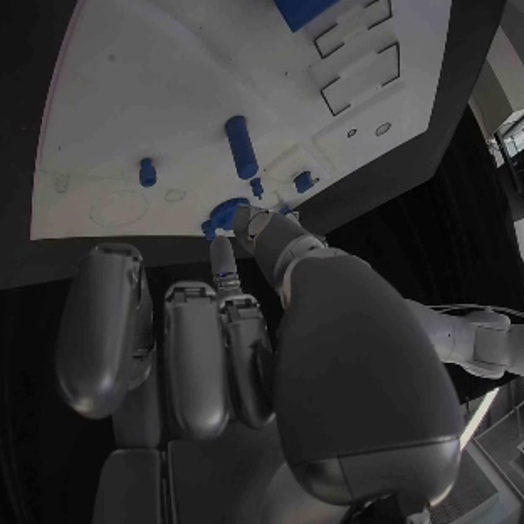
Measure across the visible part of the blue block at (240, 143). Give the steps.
Real span ~ 3.9 cm
Opposite edges: (233, 118), (250, 176)
Apparent span = sqrt((250 - 233)**2 + (176 - 118)**2) = 60 px
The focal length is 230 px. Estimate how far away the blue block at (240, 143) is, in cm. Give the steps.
Distance from the camera = focal length * real span / apparent span = 230 * 3.9 / 60 = 14.9 cm
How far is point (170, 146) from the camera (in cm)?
14.4
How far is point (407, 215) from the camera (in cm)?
121.9
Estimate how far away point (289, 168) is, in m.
0.264
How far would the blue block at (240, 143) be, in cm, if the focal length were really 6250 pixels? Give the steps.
Distance from the camera = focal length * real span / apparent span = 6250 * 3.9 / 60 = 406.2 cm
